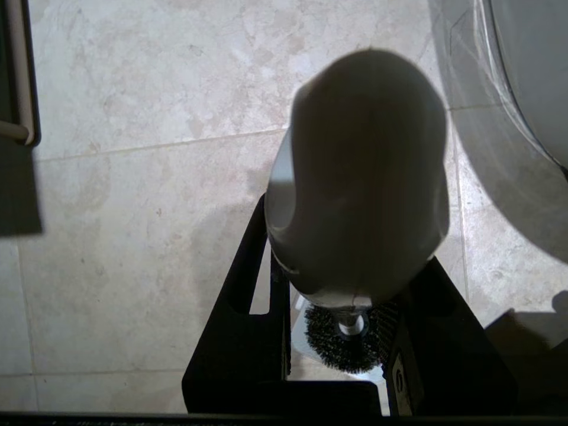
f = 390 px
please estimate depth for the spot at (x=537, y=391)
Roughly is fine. ~0.46 meters
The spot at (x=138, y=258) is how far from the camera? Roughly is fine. ~0.54 meters
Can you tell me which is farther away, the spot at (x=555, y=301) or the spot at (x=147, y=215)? the spot at (x=147, y=215)
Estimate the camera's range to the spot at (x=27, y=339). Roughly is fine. ~0.58 meters
